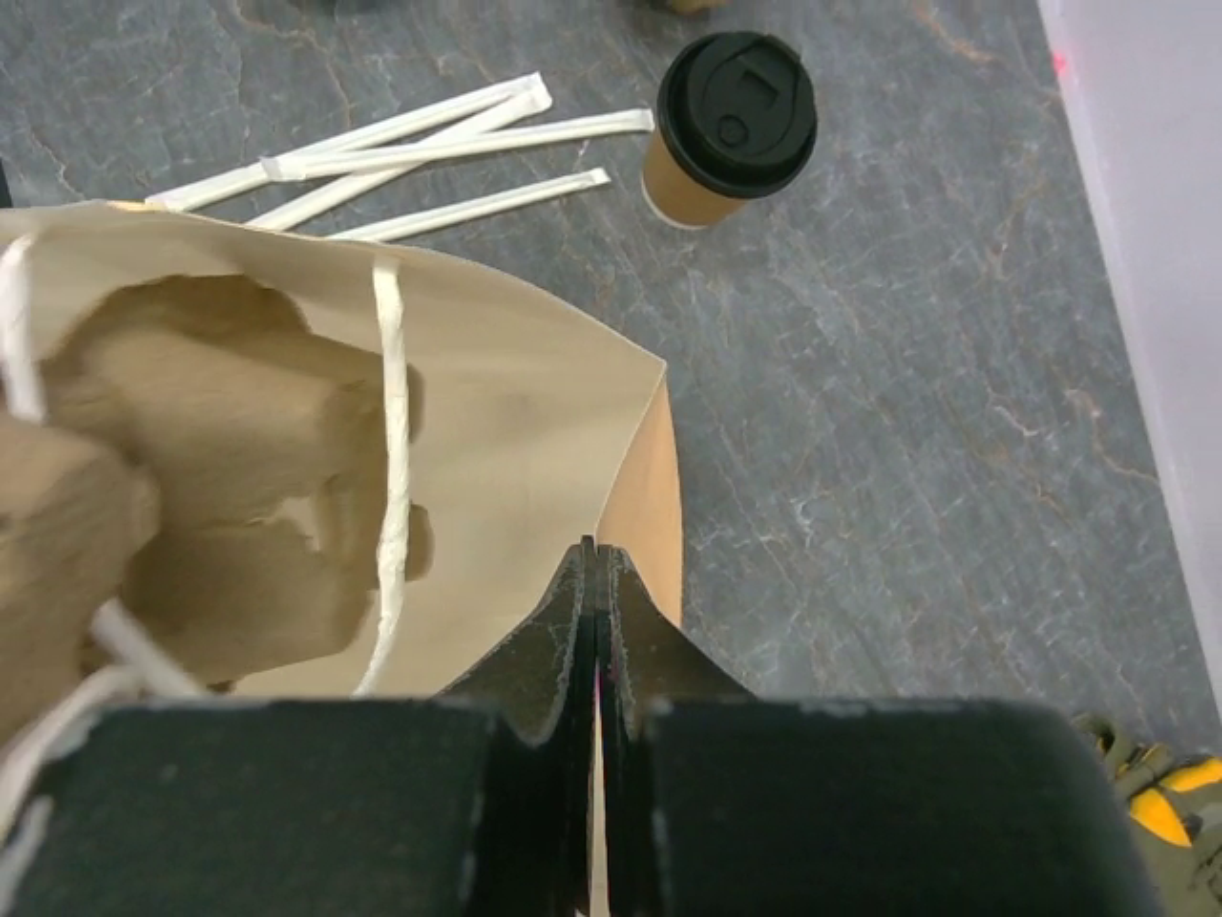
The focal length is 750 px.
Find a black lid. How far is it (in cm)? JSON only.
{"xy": [736, 96], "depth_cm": 38.4}
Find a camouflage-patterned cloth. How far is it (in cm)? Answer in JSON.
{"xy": [1169, 793], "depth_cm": 49.4}
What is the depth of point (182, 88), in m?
0.418
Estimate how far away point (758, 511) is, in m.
0.484
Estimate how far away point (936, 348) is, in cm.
52.5
